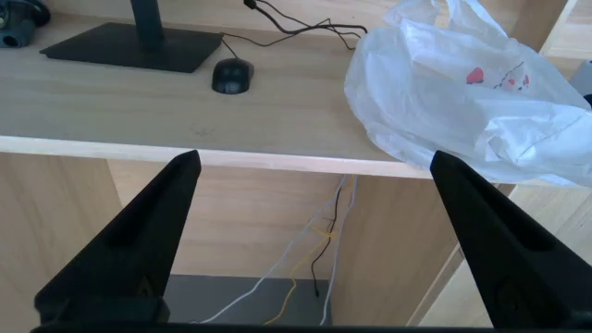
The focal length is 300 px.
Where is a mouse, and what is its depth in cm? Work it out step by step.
Position in the image: (232, 77)
Edge pixels: (213, 75), (252, 75)
Apparent size = 252 - 213 = 39 px
Actual size ≈ 5.0 cm
Depth = focal length × actual size / apparent size = 300 × 5.0 / 39 = 38.5 cm
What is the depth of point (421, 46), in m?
0.445
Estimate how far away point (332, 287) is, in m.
1.081
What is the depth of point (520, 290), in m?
0.076
